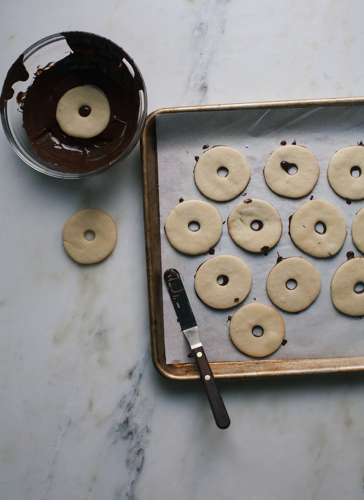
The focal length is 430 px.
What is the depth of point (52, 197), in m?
0.563
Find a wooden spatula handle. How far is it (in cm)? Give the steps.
Position in the image: (211, 389)
Endpoints: (197, 348), (225, 428)
Size in pixels = √((225 − 197)² + (428 − 348)²) = 85 px
Actual size ≈ 9.9 cm
Depth = focal length × actual size / size in pixels = 430 × 9.9 / 85 = 50.1 cm
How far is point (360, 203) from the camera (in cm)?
55.5
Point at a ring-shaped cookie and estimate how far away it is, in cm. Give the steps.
Position in the image: (310, 233)
Endpoints: (299, 207), (338, 251)
Size in pixels = √((338 − 299)² + (251 − 207)²) = 59 px
Actual size ≈ 7.4 cm
Depth = focal length × actual size / size in pixels = 430 × 7.4 / 59 = 53.9 cm
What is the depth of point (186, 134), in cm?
55.2
